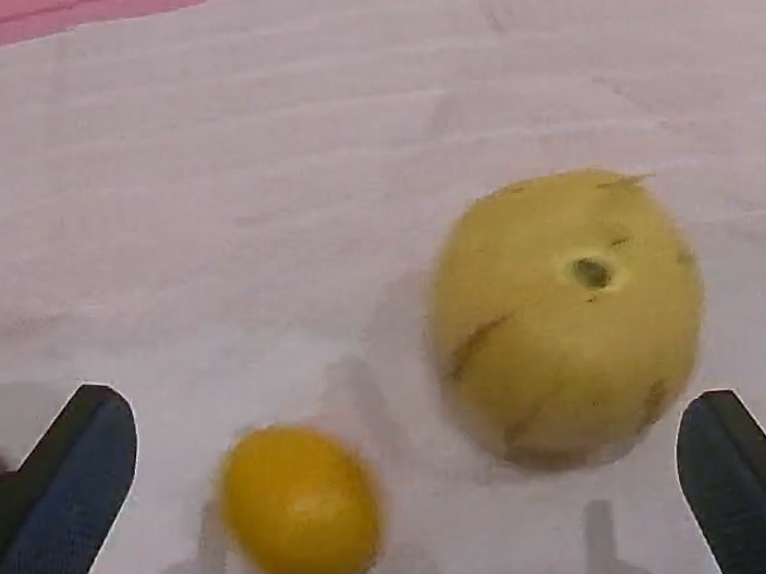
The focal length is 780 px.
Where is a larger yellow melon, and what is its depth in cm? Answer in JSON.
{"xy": [564, 283], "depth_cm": 16.1}
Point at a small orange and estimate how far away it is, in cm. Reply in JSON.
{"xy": [298, 498], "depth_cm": 15.2}
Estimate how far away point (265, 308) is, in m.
0.209
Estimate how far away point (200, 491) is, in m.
0.182
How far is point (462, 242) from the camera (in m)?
0.173
